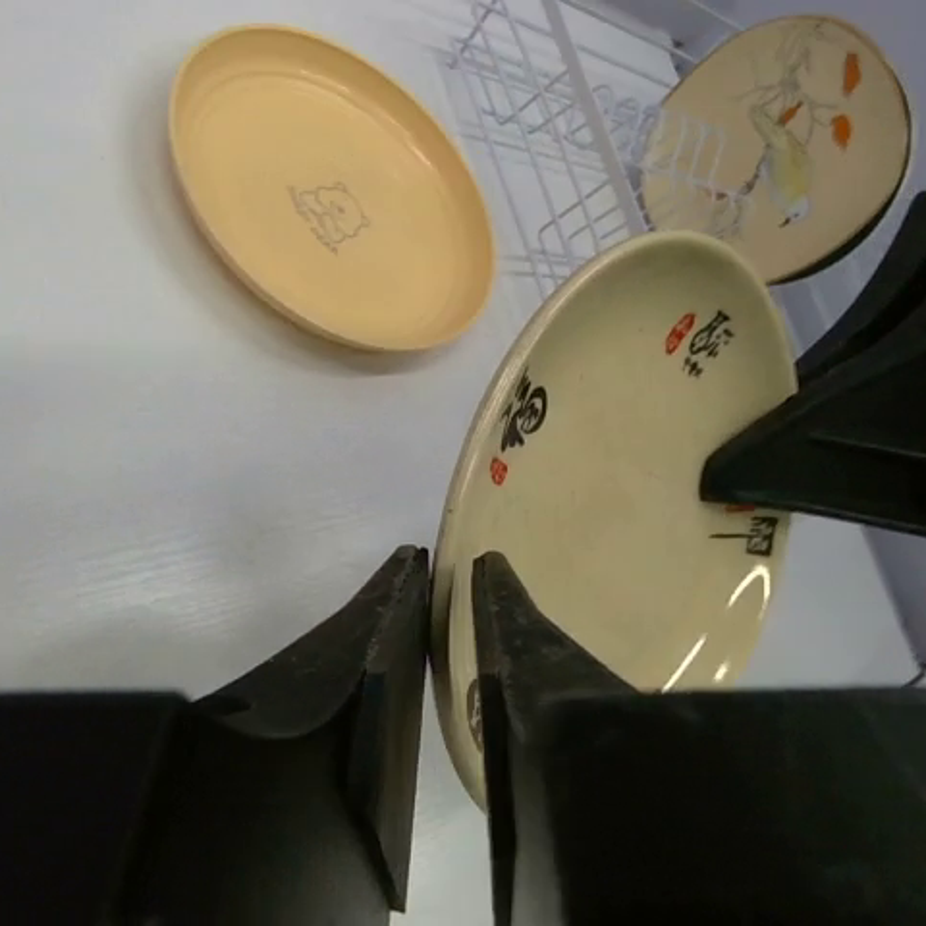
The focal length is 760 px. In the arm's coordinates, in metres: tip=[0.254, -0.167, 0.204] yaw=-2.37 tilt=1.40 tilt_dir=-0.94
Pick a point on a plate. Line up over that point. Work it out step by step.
Plate: pixel (328, 191)
Where the gripper would land: (452, 556)
Error right in the picture ≈ 0.040 m (as if seen from straight overhead; perspective puts the point's pixel left of the landing spot)
Error up in the picture ≈ 0.283 m
Picture right, in the arm's axes = (cos(yaw), sin(yaw)) = (cos(-2.37), sin(-2.37)) = (-0.717, -0.697)
Picture up, in the arm's axes = (-sin(yaw), cos(yaw)) = (0.697, -0.717)
Move = error right * picture right + error up * picture up = 0.040 * (-0.717, -0.697) + 0.283 * (0.697, -0.717) = (0.169, -0.231) m
Target = tip + move = (0.254, -0.167) + (0.169, -0.231) = (0.423, -0.398) m
Length of the move = sqrt(0.169^2 + (-0.231)^2) = 0.286 m
Lined up already (within 0.02 m)? 0.286 >= 0.02, so no
